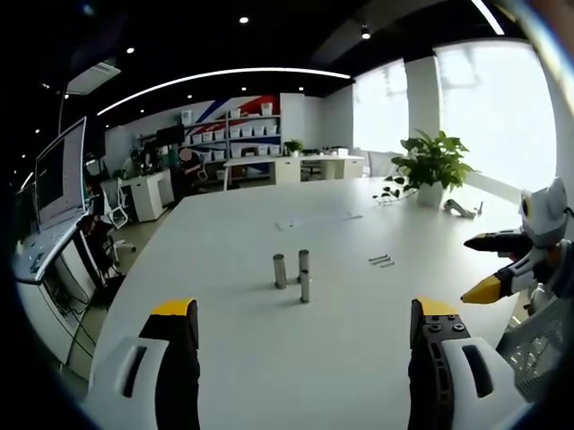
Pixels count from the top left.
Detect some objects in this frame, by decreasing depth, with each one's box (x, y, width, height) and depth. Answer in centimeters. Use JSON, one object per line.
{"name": "white storage bin", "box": [265, 125, 13, 10], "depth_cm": 486.3}
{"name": "white storage bin", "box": [213, 150, 12, 10], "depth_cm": 462.6}
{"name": "white storage bin", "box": [261, 103, 12, 13], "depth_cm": 461.5}
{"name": "white storage bin", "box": [230, 126, 10, 12], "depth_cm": 454.9}
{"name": "white storage bin", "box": [202, 132, 11, 10], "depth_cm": 439.1}
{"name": "green potted plant", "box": [284, 139, 20, 18], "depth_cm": 325.4}
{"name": "white desk", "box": [223, 155, 140, 36], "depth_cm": 294.3}
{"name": "white desk", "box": [122, 170, 52, 52], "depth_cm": 248.9}
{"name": "green potted plant", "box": [391, 130, 83, 79], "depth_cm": 66.0}
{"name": "silver metal cylinder", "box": [298, 249, 11, 33], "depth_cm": 32.3}
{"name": "silver metal cylinder", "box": [273, 254, 14, 35], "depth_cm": 31.0}
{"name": "silver metal cylinder", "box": [300, 270, 10, 34], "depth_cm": 30.5}
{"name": "white desk", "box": [94, 178, 425, 252], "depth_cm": 19.7}

